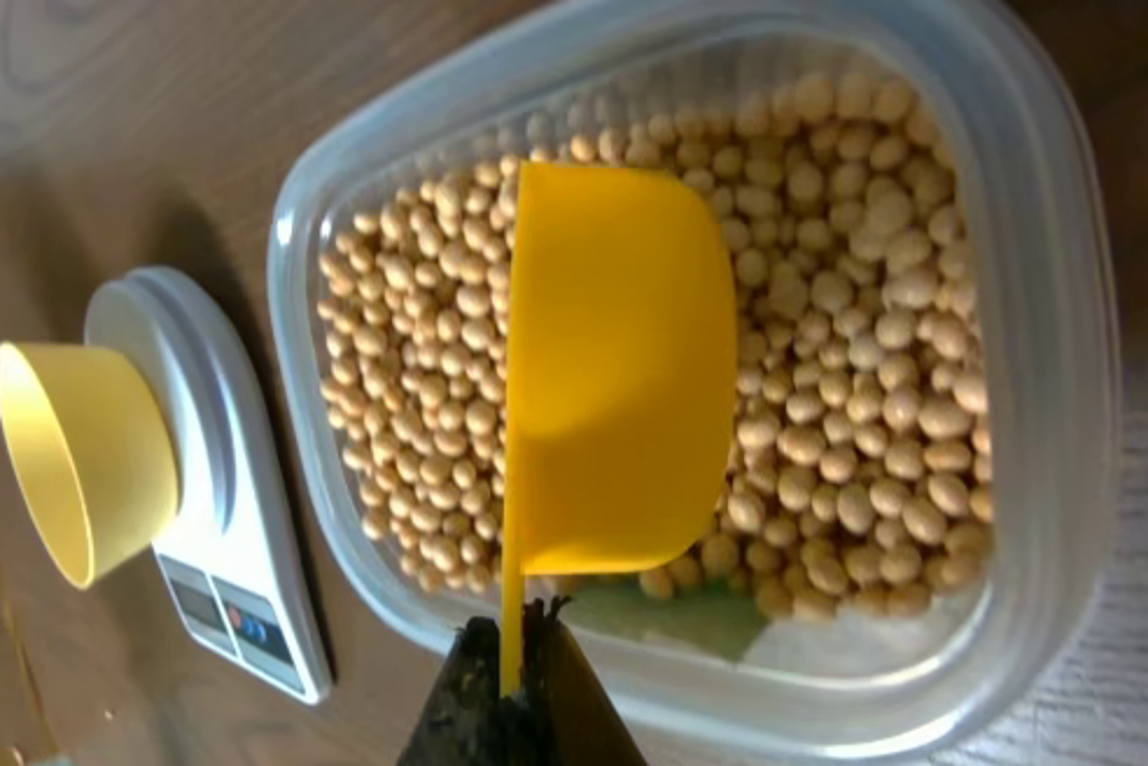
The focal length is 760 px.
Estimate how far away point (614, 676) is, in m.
0.138
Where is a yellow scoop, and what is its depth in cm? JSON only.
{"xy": [624, 288], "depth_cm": 9.9}
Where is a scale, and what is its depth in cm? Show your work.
Location: (225, 549)
Endpoints: (141, 270), (277, 687)
Size in the image = √((277 − 141)² + (687 − 270)²) = 439 px
Physical size ≈ 22.1 cm
Distance from the camera = focal length × physical size / size in the image = 760 × 22.1 / 439 = 38.3 cm
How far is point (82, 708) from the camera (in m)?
0.852
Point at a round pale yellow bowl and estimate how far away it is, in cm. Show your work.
Location: (80, 409)
Endpoints: (53, 344), (129, 557)
Size in the image = √((129 − 53)² + (557 − 344)²) = 226 px
Physical size ≈ 10.2 cm
Distance from the camera = focal length × physical size / size in the image = 760 × 10.2 / 226 = 34.3 cm
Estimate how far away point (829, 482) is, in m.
0.134
